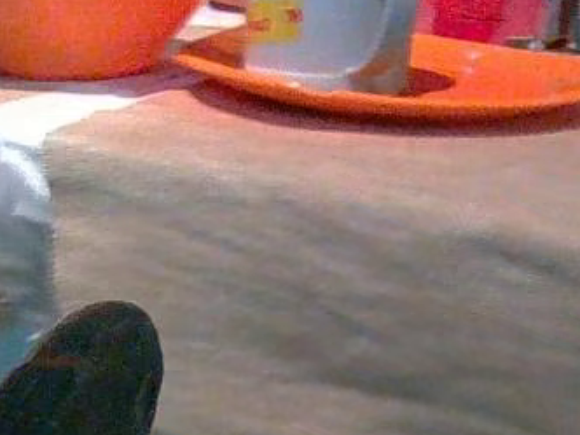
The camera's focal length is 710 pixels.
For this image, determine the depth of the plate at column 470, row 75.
15 inches.
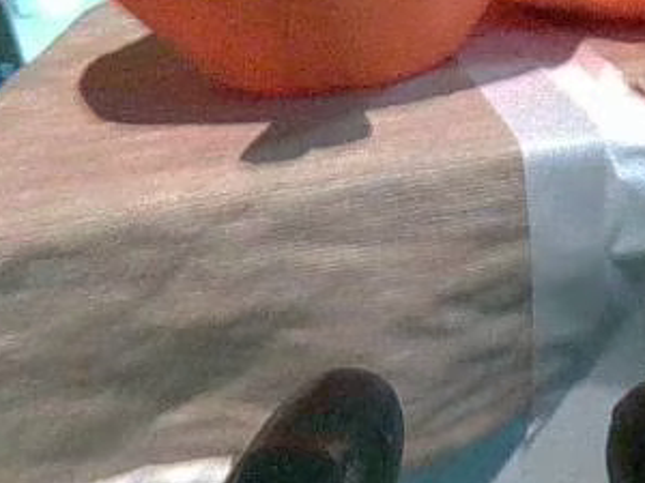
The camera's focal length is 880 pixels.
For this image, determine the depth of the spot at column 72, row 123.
12 inches.
